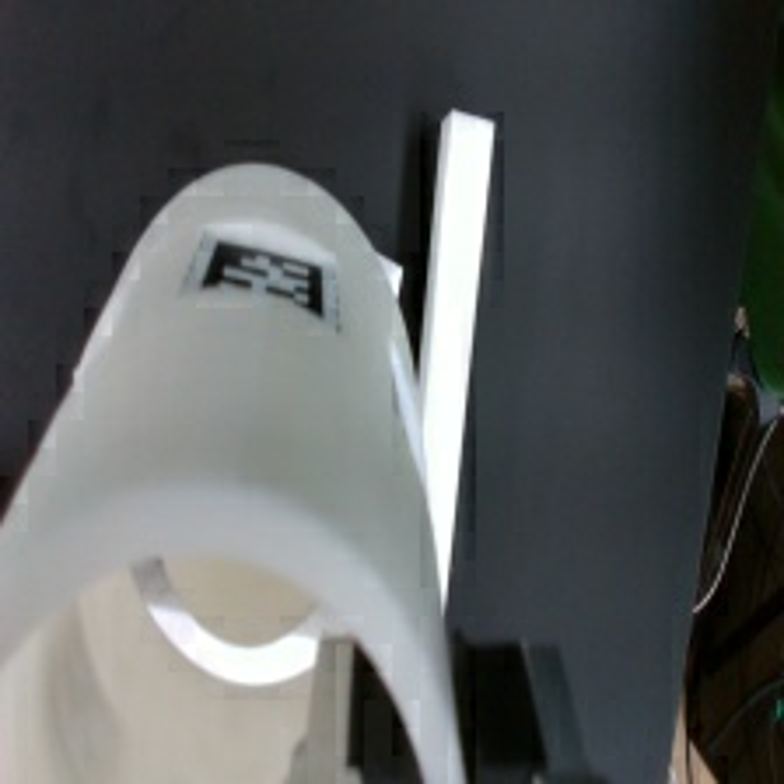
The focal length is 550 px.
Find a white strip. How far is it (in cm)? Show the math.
Location: (467, 141)
Edges: (422, 353), (471, 358)
Size in pixels = sqrt((471 - 422)^2 + (358 - 353)^2) = 49 px
True size ≈ 2.4 cm
Depth = focal length * true size / size in pixels = 550 * 2.4 / 49 = 26.9 cm
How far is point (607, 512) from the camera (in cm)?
31.3
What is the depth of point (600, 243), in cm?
29.8
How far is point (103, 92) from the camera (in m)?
0.269
